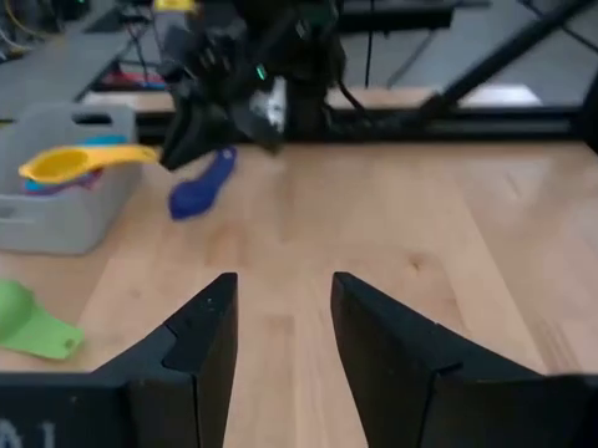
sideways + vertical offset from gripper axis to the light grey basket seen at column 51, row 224 0.202 m left, 0.075 m down
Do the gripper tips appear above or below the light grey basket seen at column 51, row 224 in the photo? below
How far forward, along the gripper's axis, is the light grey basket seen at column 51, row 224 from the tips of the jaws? 0.271 m
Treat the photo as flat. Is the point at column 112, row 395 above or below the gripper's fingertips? below
